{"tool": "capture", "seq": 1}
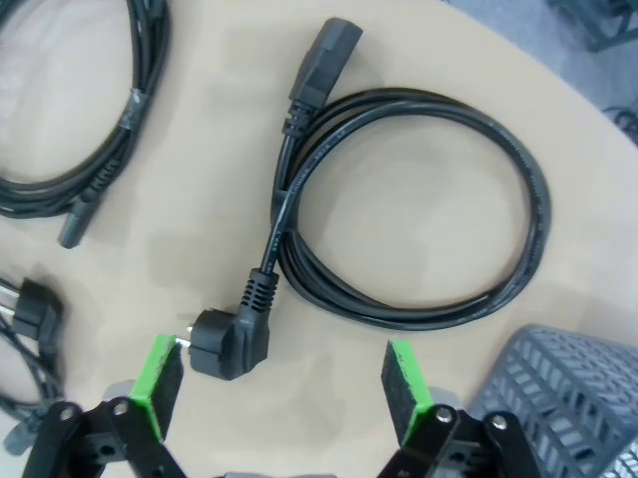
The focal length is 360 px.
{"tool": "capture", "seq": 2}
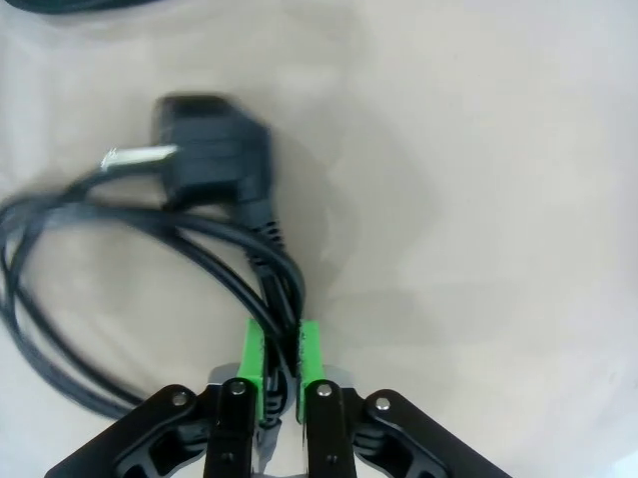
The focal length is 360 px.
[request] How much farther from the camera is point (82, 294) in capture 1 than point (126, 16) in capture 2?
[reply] 8.7 centimeters
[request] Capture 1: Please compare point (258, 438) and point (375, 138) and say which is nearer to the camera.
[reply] point (375, 138)
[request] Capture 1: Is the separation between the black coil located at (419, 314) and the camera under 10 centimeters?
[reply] nope
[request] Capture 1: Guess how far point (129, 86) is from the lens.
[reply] 17.1 centimeters
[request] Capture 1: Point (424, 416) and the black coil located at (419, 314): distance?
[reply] 11.6 centimeters
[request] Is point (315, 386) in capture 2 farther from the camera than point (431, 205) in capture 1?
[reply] nope
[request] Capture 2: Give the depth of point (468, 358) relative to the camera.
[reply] 17.0 centimeters
